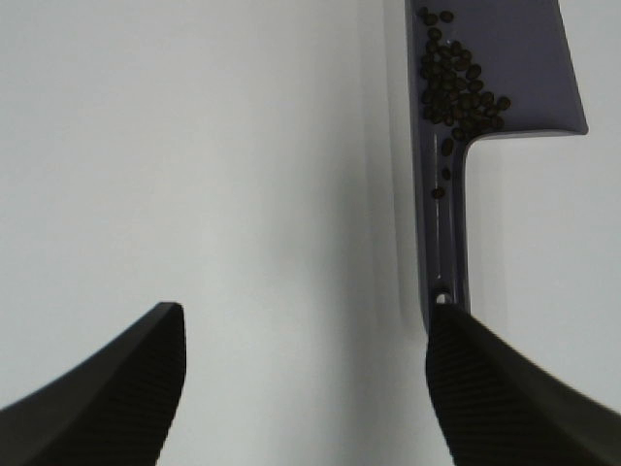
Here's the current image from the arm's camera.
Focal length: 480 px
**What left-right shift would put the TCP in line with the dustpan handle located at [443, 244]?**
Right: 10.0 centimetres.

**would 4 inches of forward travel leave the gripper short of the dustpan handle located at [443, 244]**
Yes.

